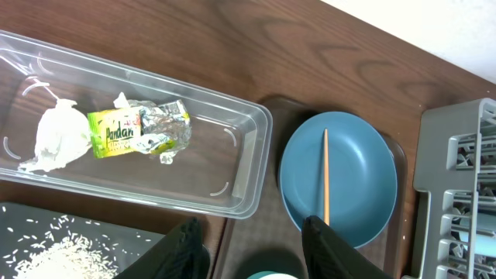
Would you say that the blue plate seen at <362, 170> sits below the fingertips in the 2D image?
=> no
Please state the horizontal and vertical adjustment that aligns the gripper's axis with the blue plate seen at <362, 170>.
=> right by 19.0 cm, then down by 16.2 cm
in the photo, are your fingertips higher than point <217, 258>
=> yes
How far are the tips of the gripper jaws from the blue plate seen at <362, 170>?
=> ~38.2 cm
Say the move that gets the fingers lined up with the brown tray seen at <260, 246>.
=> right by 1.6 cm, then down by 23.0 cm
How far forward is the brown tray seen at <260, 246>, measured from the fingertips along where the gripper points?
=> ~19.1 cm
